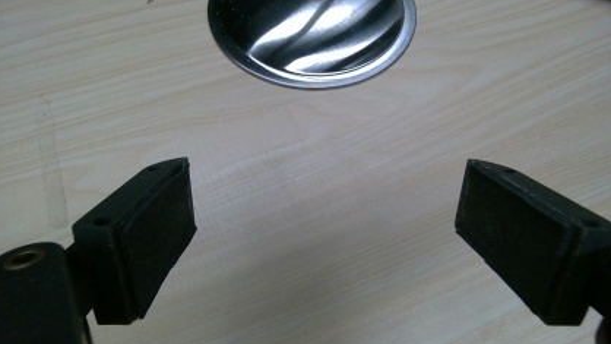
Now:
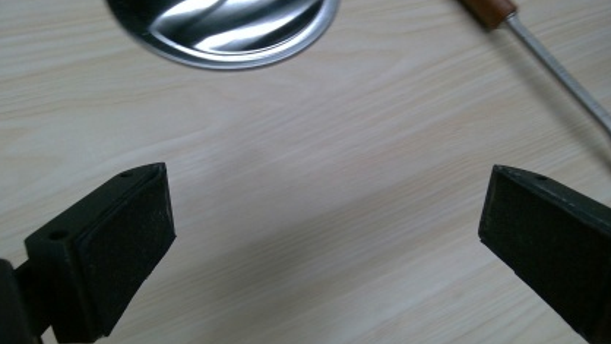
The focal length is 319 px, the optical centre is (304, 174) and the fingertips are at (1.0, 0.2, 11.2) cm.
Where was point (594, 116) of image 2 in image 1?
out of view
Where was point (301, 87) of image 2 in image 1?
[388, 101]
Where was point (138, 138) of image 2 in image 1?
[246, 149]
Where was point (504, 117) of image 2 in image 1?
[592, 123]
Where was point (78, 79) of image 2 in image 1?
[194, 101]
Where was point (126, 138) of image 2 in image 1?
[236, 149]
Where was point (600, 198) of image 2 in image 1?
out of view
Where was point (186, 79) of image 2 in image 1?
[284, 98]
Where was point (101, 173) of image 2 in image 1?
[215, 181]
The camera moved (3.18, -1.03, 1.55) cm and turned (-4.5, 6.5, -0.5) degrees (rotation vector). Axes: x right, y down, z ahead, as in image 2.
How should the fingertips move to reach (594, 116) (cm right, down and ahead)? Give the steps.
Same point in image 1: out of view, so can't triangulate
Depth by eye: about 19.5 cm
Right of the camera: about 17.9 cm
Down from the camera: about -3.6 cm
Offset = (right, down, depth) - fingertips = (17.9, -3.6, 19.5) - (1.0, 0.2, 11.2) = (16.9, -3.8, 8.3) cm
Is that point where the fingertips would close? no
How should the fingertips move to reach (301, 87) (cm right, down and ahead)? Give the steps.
Same point in image 1: (388, 101)
Lens distortion: small
Without the rotation = (388, 101) rotated by (4.5, -6.5, 0.5) degrees = (352, 77)
Shift in x = 352 - 301 = 51 px
Pixels from centre = 352 - 304 = 48 px
Depth = (focal length * move right - pixels from centre * move ahead) / shift = (319 * 3.18 - 48 * 1.55) / 51 = (1014.42 - 74.4) / 51 = 940.02 / 51 = 18.4 cm
Right of the camera = (x - centre x) * depth / focal length = (301 - 304) * 18.4 / 319 = -0.2 cm
Down from the camera = (y - centre y) * depth / focal length = (87 - 174) * 18.4 / 319 = -5.0 cm
Offset = (right, down, depth) - fingertips = (-0.2, -5.0, 18.4) - (1.0, 0.2, 11.2) = (-1.2, -5.2, 7.2) cm
Is that point where the fingertips would close? no
